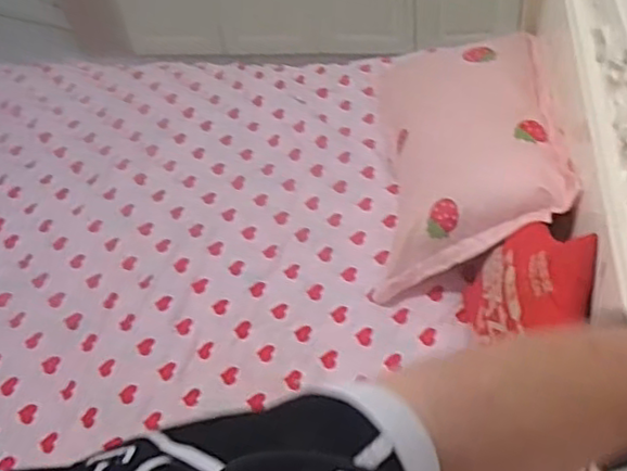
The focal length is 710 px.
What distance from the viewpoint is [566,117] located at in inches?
55.28

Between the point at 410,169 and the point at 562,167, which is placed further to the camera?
the point at 410,169

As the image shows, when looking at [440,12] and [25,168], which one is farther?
[440,12]

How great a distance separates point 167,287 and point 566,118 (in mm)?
866

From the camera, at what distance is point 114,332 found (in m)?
1.399

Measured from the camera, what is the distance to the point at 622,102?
0.862 metres

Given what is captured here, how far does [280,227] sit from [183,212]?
22.5cm

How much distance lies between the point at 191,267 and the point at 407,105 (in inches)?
24.31

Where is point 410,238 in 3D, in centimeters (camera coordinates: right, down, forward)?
(18.1, 0.5, 131.9)

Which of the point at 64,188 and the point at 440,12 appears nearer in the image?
the point at 64,188

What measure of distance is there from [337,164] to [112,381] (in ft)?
2.227

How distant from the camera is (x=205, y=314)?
139.4cm

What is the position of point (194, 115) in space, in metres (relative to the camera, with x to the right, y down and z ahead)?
(-0.294, -0.298, 1.791)

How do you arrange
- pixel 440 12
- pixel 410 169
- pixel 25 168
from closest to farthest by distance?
pixel 410 169 → pixel 25 168 → pixel 440 12

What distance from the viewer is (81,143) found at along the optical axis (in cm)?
173.9

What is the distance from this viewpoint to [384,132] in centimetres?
168.4

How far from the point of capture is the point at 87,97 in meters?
1.873

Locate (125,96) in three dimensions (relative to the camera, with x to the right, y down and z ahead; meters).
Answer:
(-0.485, -0.361, 1.876)

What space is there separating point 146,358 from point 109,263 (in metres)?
0.236

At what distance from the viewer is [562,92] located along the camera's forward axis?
1.469 meters

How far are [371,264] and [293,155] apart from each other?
0.366 m

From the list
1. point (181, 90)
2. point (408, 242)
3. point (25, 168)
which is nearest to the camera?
point (408, 242)

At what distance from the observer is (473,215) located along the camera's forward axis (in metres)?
1.284
